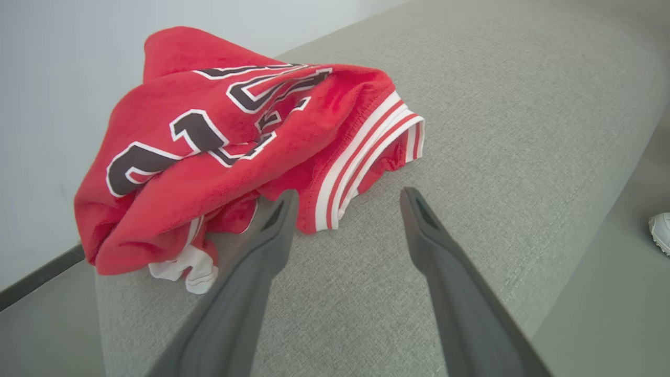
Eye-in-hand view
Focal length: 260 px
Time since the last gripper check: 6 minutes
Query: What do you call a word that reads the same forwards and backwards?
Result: A word that reads the same in both directions is called a palindrome.
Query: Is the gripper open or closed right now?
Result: The gripper is open, with a clear gap between its two fingers.
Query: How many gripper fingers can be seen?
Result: Two fingers
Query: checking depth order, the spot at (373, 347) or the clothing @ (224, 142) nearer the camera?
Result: The clothing @ (224, 142), it seems.
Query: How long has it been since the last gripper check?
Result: It has been 6 minutes since the last gripper check.
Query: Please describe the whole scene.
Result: A crumpled red garment with dark, white-edged lettering and striped trim lies on a grey, fabric-like surface. Two dark gripper fingers reach in from the bottom of the view. A pale wall is behind the surface on the left, and part of a white object shows at the right edge.
